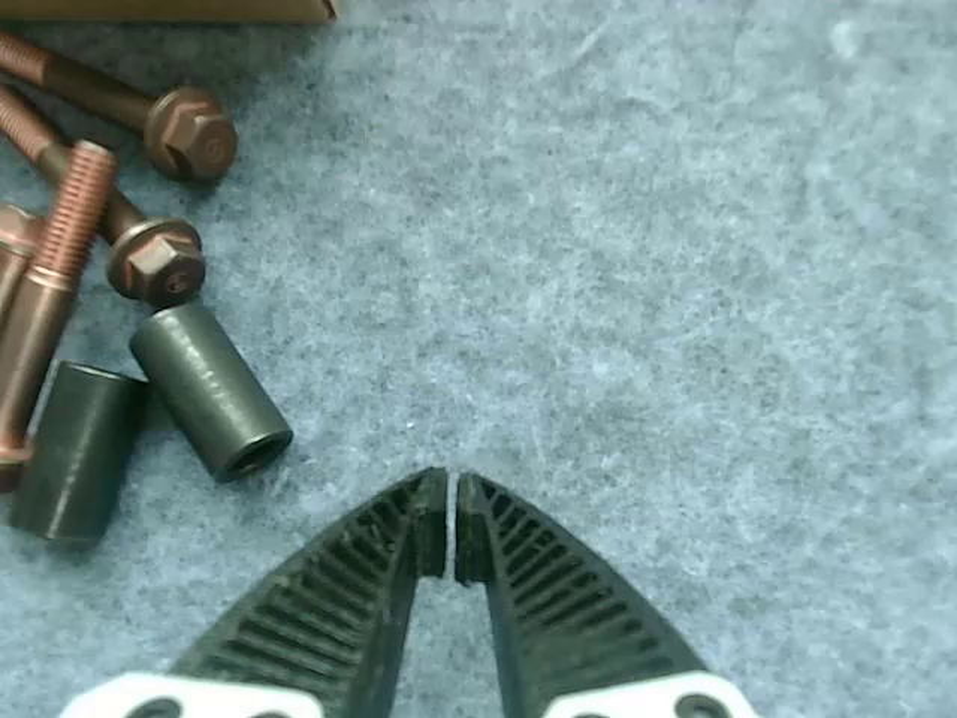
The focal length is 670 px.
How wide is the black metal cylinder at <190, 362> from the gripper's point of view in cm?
1.7 cm
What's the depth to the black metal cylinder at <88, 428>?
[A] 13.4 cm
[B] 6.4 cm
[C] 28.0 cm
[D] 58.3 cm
[A] 13.4 cm
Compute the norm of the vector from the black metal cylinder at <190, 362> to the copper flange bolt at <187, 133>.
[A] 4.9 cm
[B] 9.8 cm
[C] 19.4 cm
[A] 4.9 cm
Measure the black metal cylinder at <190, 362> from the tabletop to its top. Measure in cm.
1.6 cm
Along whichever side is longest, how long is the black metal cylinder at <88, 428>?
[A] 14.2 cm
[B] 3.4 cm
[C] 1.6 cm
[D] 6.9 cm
[B] 3.4 cm
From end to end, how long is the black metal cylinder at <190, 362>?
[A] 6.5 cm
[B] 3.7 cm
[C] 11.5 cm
[B] 3.7 cm
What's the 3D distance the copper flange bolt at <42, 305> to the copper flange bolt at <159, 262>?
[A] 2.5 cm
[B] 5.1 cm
[A] 2.5 cm
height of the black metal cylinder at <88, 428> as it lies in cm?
1.5 cm
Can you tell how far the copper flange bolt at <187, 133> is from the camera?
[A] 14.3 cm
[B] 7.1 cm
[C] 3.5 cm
[A] 14.3 cm
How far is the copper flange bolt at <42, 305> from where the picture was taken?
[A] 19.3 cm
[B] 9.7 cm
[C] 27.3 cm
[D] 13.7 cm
[D] 13.7 cm
